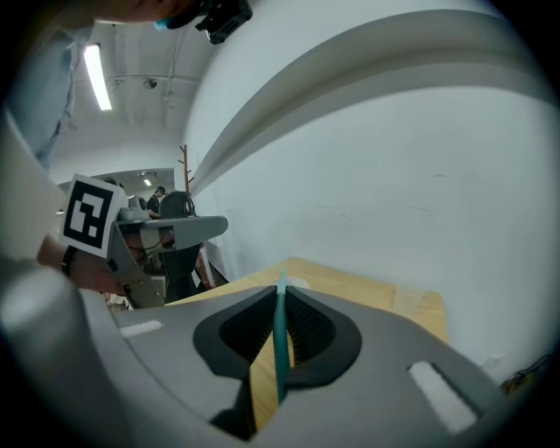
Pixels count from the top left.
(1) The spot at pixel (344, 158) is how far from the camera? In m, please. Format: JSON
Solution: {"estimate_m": 0.377}
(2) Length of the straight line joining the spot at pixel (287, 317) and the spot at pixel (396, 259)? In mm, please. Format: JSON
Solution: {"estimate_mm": 405}
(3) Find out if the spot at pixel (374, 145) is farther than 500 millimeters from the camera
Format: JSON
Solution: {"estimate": false}
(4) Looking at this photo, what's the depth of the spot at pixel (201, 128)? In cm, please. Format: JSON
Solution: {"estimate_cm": 95.1}
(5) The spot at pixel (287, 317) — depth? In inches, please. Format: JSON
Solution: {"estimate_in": 3.8}
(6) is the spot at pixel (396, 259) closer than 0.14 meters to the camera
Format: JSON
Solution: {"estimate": false}
